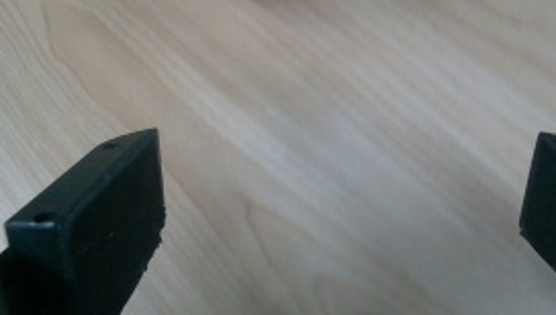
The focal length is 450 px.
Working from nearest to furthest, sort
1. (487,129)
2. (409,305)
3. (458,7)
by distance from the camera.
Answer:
(409,305) → (487,129) → (458,7)

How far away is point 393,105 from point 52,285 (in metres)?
0.123

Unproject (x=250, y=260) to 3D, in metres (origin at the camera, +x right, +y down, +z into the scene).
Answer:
(-0.008, 0.030, 0.133)

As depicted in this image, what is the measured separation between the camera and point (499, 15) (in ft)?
0.570

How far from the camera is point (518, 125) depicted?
5.90 inches

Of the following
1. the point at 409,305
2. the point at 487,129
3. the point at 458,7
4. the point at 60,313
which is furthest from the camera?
the point at 458,7

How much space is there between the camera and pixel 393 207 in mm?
139

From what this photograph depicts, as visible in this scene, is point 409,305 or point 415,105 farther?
point 415,105

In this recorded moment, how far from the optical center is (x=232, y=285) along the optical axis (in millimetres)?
130

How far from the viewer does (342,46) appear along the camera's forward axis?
0.169 m

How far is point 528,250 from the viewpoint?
0.427 feet

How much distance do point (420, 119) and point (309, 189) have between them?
0.154ft

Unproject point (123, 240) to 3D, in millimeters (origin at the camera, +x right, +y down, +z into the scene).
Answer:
(-26, 14, 77)

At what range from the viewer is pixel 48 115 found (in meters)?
0.161

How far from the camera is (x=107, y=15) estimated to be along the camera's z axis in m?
0.182

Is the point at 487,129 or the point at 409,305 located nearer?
the point at 409,305

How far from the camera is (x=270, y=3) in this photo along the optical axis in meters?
0.182

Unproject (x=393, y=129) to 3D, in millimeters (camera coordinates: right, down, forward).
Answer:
(40, -10, 151)

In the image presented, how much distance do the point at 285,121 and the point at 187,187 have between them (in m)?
0.040

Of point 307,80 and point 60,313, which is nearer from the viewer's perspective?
point 60,313

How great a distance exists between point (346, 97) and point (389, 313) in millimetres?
74

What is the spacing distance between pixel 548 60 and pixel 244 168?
0.122 metres

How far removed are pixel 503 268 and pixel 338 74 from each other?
84 mm
